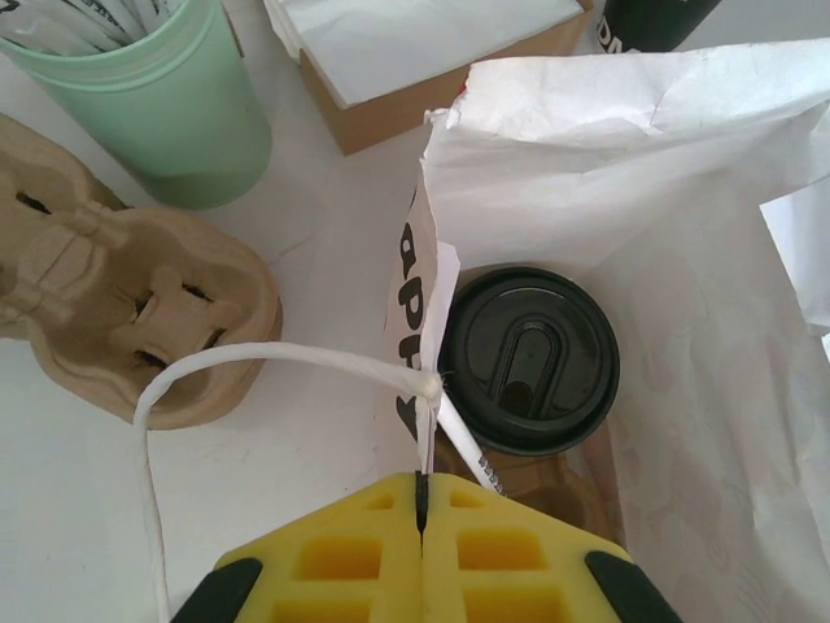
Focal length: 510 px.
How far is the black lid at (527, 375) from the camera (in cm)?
23.1
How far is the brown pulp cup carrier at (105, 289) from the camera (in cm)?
25.4
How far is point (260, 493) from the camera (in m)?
0.330
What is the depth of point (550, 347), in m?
0.231
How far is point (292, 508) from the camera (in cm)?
32.9
